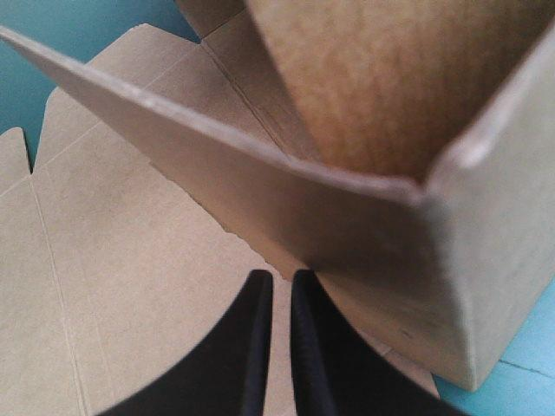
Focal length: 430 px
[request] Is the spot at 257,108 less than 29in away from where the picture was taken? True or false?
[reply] True.
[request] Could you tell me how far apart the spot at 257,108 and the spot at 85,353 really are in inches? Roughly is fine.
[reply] Roughly 8in in a straight line.
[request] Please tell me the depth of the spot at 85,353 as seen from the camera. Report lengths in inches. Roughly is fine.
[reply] Estimated at 11in.
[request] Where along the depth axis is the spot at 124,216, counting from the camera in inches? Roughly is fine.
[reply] I'd estimate 12in.
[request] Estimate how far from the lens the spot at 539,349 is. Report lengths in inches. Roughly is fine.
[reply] 7in.
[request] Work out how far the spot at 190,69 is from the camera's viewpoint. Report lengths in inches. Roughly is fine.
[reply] Close to 14in.
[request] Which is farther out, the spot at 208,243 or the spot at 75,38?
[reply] The spot at 75,38 is the farther one.
